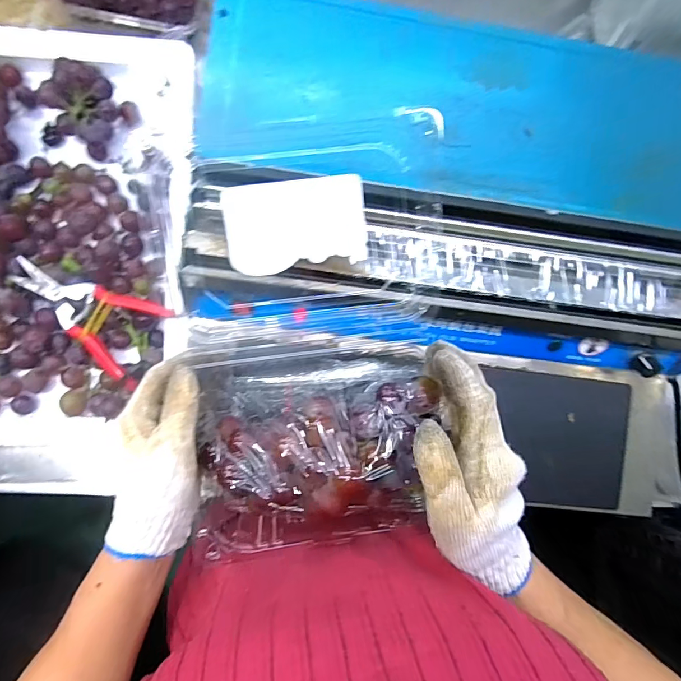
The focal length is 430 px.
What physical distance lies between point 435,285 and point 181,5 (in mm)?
451

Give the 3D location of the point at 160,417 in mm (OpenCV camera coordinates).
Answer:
(-128, 55, 298)

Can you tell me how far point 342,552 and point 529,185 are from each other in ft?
1.14

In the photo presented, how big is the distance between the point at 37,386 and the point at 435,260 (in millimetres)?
415

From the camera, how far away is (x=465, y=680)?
0.21 metres

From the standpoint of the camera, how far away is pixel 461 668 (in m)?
0.21

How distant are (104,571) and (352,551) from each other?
17.1 centimetres

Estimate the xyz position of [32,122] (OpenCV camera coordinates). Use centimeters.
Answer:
(-36.0, -25.4, 48.5)

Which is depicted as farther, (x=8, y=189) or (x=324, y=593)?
(x=8, y=189)

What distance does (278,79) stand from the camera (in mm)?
367

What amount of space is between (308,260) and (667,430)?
51.9 cm

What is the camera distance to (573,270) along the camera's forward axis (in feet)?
1.31

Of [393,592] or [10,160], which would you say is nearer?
[393,592]

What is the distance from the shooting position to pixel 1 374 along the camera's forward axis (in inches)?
17.34

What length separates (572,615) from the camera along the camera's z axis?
11.98 inches

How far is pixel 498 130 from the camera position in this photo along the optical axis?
0.40 m

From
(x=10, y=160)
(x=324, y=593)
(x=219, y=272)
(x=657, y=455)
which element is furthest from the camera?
(x=657, y=455)

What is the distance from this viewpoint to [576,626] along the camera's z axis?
11.81 inches

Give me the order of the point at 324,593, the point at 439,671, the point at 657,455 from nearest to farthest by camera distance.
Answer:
the point at 439,671 → the point at 324,593 → the point at 657,455

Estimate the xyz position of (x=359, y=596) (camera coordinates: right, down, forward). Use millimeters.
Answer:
(10, 152, 256)

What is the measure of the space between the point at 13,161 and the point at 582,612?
0.67 m

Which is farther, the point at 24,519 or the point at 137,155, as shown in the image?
the point at 24,519

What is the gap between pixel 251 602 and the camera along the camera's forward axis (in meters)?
0.25
